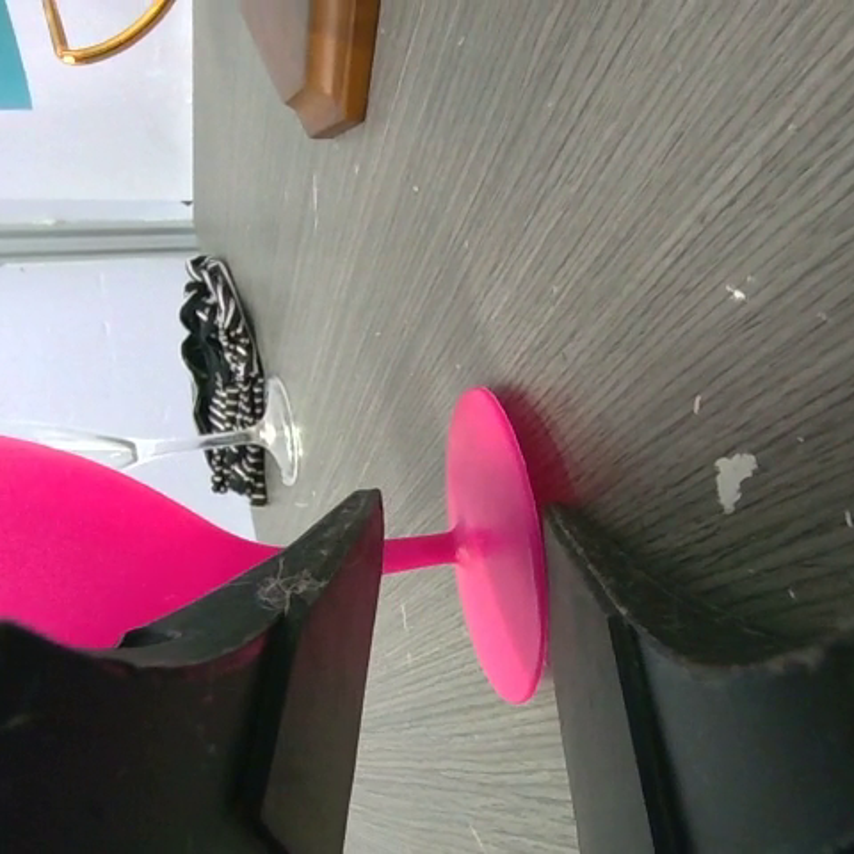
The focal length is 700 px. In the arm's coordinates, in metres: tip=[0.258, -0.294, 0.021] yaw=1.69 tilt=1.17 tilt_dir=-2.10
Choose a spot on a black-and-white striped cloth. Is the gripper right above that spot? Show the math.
Black-and-white striped cloth: at (210, 324)
Where the gripper would land: (505, 501)
Gap right in the image ≈ -0.445 m
Gap up in the image ≈ -0.020 m (as if seen from straight overhead; perspective puts the point's pixel above the landing spot)
Image right, in the arm's axes = (cos(yaw), sin(yaw)) = (cos(1.69), sin(1.69)) = (-0.119, 0.993)
Image up, in the arm's axes = (-sin(yaw), cos(yaw)) = (-0.993, -0.119)
Move = gap right · image right + gap up · image up = -0.445 · (-0.119, 0.993) + (-0.020) · (-0.993, -0.119) = (0.073, -0.440) m
Goal = tip + move = (0.258, -0.294) + (0.073, -0.440) = (0.331, -0.734) m
Length of the move = √(0.073² + (-0.440)²) = 0.446 m
Lined up (within 0.02 m)? 0.446 ≥ 0.02, so no
